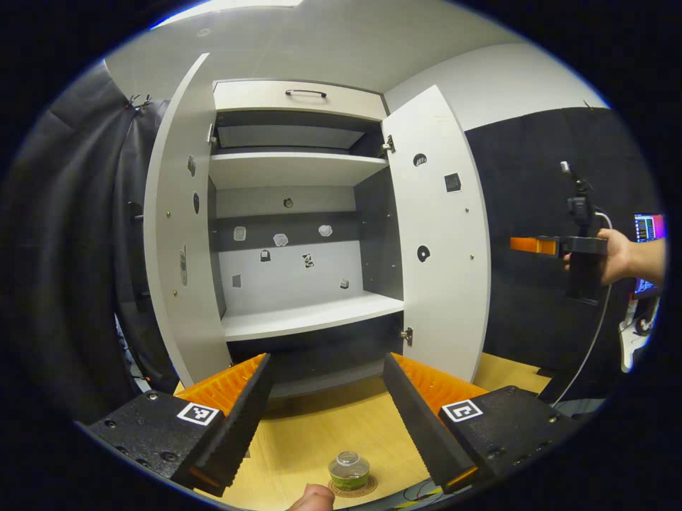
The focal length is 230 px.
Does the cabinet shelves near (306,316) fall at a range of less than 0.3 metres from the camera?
no

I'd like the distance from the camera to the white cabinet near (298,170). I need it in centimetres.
58.4

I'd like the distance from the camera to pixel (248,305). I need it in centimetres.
67.3

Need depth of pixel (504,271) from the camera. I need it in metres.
0.862

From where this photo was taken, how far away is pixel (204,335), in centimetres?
26.6

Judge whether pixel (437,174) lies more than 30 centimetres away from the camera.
yes

